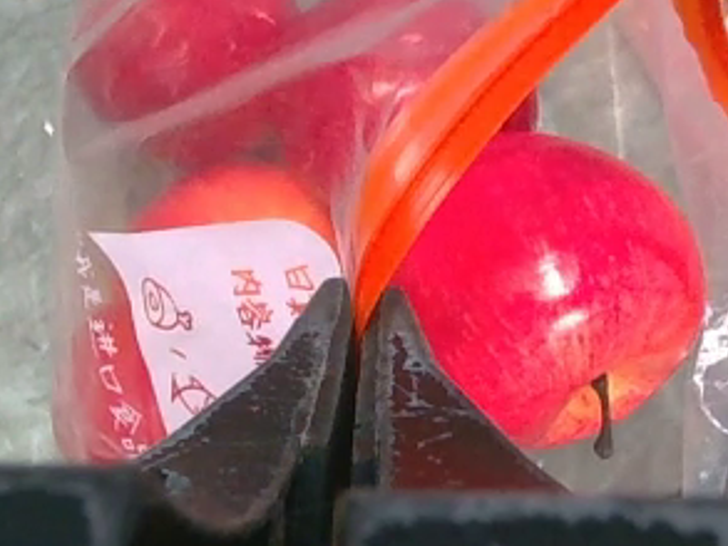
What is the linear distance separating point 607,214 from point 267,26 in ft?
0.42

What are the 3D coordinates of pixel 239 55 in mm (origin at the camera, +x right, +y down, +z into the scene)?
(-36, -64, 282)

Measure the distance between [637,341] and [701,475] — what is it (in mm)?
227

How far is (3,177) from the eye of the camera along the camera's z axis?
0.33m

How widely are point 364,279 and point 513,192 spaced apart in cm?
7.4

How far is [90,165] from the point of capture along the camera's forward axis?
1.071 feet

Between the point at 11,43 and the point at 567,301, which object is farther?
the point at 11,43

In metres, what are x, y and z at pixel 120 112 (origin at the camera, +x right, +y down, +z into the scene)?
(-0.076, -0.051, 0.306)

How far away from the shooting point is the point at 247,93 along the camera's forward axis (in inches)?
10.88

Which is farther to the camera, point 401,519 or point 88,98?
point 88,98

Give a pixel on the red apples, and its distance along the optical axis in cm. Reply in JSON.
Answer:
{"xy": [545, 279], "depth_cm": 19.6}

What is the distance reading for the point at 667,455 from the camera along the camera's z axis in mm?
401

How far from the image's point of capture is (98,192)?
326 mm

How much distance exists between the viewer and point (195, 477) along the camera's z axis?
80 millimetres

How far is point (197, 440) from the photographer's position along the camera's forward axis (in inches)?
3.52

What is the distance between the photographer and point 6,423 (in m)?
0.33

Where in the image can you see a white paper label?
[207,301]

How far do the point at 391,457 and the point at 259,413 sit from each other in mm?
17

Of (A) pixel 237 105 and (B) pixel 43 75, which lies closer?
(A) pixel 237 105
